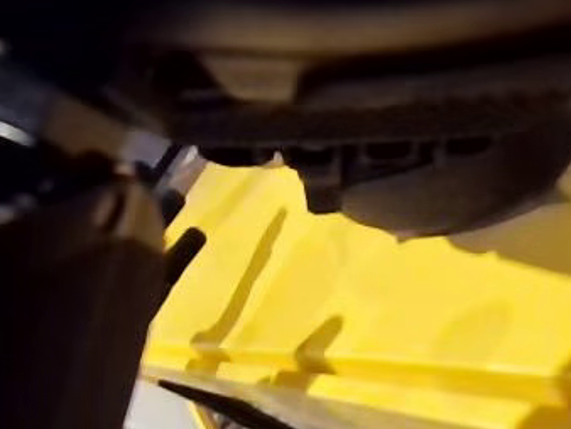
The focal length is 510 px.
Prompt: In terms of distance from the camera, by what margin does point (x=374, y=254) exceed point (x=264, y=105)?
Response: Roughly 0.149 m

Prompt: How far are point (x=455, y=208) and point (x=374, y=254) from each other?
Response: Roughly 0.088 m

Prompt: What's the camera depth reading for point (x=215, y=151)?
Response: Roughly 0.085 m

Prompt: Between point (x=455, y=208) and point (x=306, y=41), which is at greater depth?
Response: Point (x=455, y=208)

